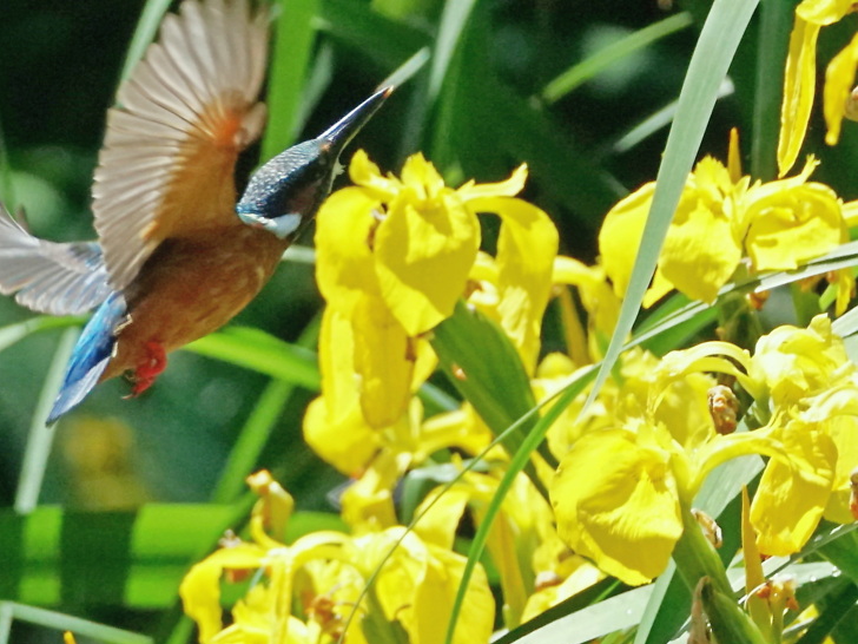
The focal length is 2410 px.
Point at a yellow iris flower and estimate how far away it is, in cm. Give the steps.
Location: (724, 230)
Edge pixels: (599, 249), (840, 210)
Size in the image = √((840 - 599)² + (249 - 210)²) = 244 px
Physical size ≈ 7.4 cm
Depth = focal length · physical size / size in the image = 2410 · 7.4 / 244 = 73.1 cm
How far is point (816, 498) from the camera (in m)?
0.637
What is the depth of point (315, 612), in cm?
81.3
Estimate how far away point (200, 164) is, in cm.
81.7
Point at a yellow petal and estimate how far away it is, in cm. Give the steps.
Location: (522, 269)
Edge pixels: (516, 198), (529, 373)
Size in the image = √((529 - 516)² + (373 - 198)²) = 175 px
Physical size ≈ 5.9 cm
Depth = focal length · physical size / size in the image = 2410 · 5.9 / 175 = 81.3 cm
